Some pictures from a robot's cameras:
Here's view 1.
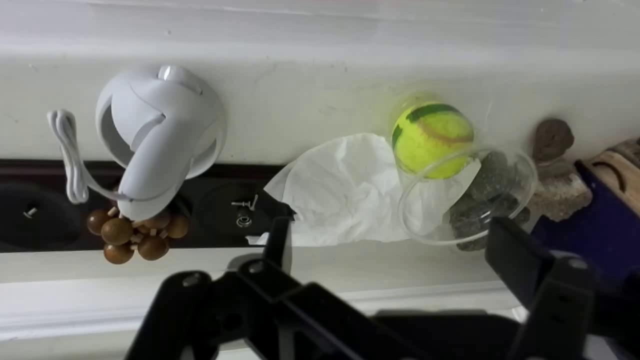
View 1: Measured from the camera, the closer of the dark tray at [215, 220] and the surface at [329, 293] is the surface at [329, 293].
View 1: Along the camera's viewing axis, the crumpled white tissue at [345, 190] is 36cm out.
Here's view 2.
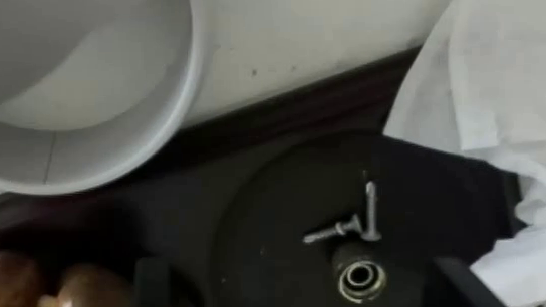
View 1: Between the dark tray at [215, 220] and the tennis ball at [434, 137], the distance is 23cm.
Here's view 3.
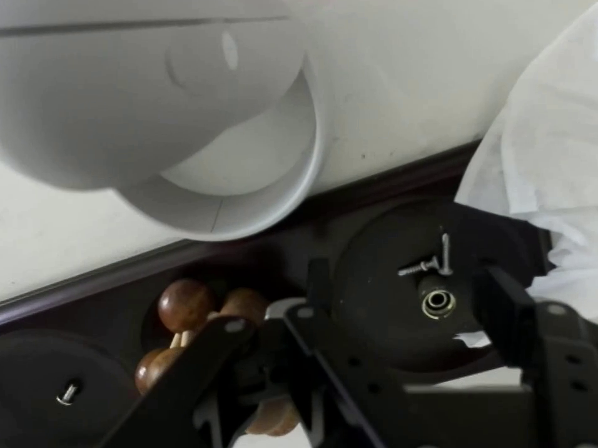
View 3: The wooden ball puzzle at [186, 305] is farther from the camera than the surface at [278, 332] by 7cm.
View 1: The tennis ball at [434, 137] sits 27cm from the camera.
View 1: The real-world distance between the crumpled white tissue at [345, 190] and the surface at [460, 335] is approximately 27cm.
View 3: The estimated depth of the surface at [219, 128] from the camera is 11cm.
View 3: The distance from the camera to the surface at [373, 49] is 17cm.
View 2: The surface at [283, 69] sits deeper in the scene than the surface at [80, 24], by 10cm.
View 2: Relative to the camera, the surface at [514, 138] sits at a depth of 21cm.
